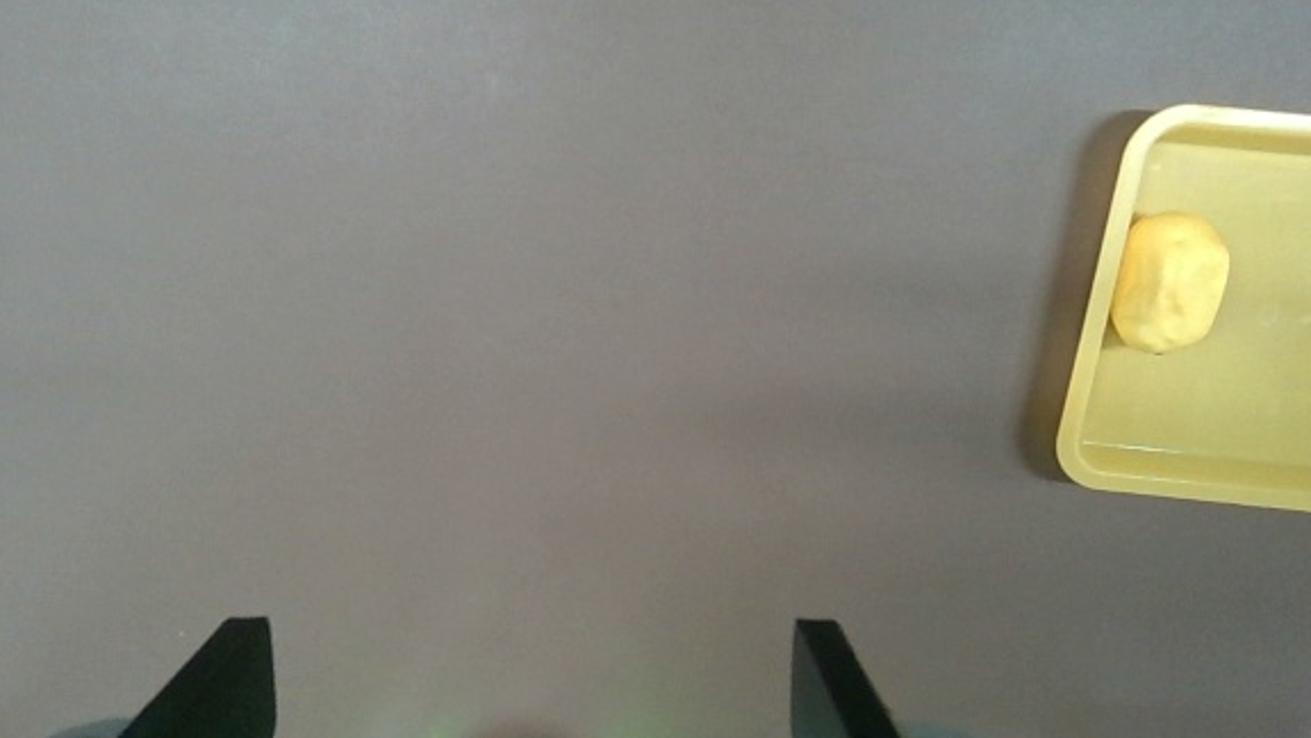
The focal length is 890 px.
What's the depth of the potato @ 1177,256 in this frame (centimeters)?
55.1
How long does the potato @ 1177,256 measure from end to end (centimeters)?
8.9
